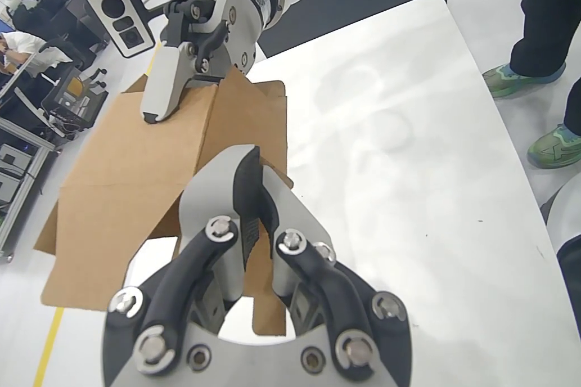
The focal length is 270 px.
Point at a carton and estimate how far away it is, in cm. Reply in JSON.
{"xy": [130, 164], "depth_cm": 15.2}
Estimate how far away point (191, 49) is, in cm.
17.2
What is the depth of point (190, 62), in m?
0.17
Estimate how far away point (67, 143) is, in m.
2.76
